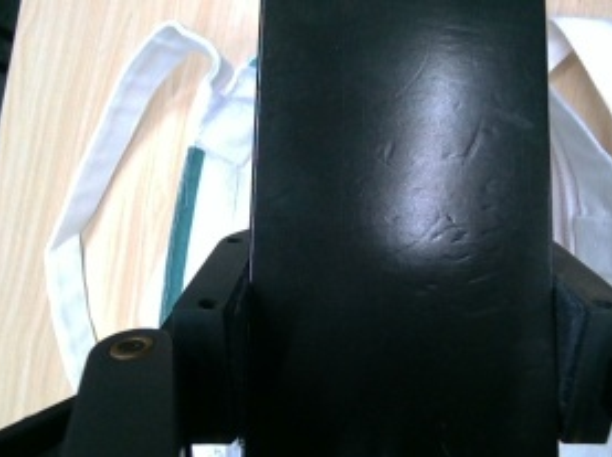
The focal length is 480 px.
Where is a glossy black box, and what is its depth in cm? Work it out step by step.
Location: (405, 199)
Endpoints: (252, 264), (549, 264)
Span in pixels = 549 - 252 = 297 px
True span: about 5.3 cm
Distance = focal length * true span / span in pixels = 480 * 5.3 / 297 = 8.6 cm
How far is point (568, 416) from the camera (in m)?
0.083
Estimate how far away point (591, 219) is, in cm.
19.6
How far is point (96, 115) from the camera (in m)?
0.351
